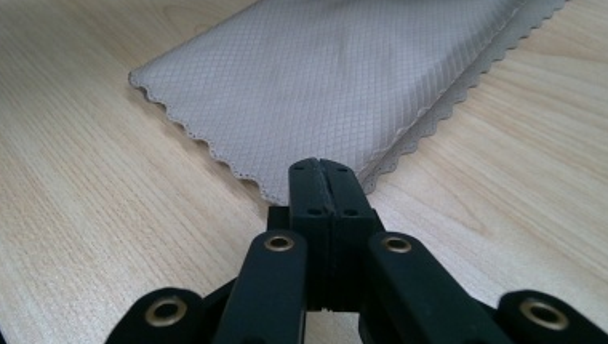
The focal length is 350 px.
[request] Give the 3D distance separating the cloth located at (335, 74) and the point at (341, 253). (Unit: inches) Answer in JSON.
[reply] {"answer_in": 4.6}
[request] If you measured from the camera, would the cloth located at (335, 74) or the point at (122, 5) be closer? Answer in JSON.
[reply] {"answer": "cloth located at (335, 74)"}
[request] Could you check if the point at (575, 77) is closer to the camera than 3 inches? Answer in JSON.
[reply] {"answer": false}
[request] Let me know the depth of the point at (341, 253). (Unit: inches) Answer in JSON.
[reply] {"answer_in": 3.0}
